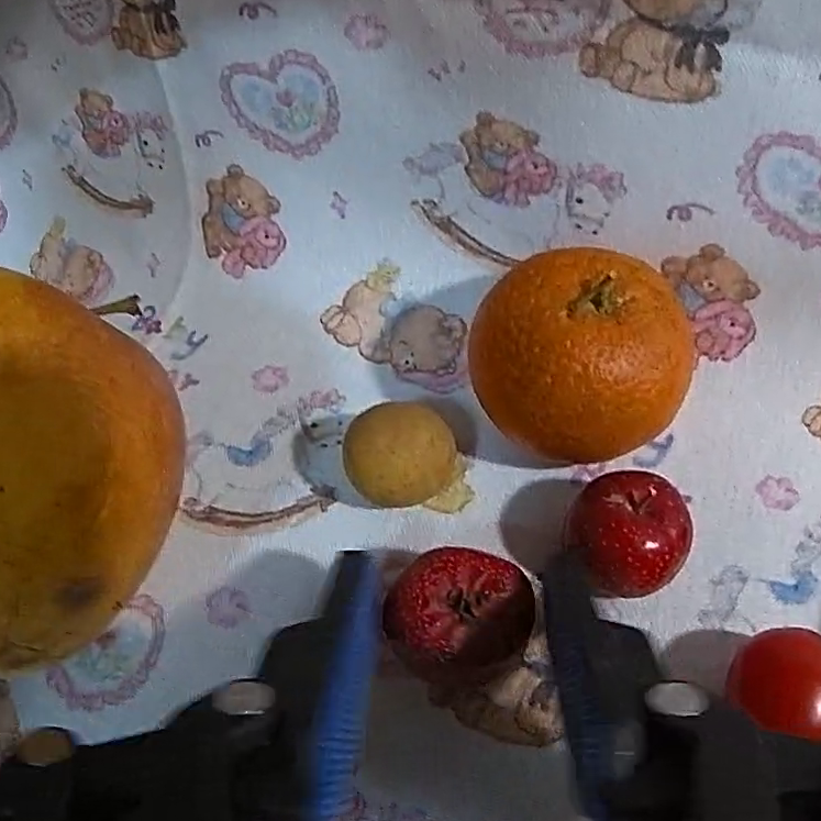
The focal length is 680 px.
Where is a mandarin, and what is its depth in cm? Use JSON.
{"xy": [583, 352], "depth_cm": 13.1}
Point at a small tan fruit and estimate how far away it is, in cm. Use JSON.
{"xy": [400, 455], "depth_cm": 13.8}
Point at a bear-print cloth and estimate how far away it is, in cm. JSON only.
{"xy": [302, 68], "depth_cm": 14.9}
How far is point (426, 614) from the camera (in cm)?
11.4
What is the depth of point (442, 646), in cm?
11.2
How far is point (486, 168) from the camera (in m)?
0.156
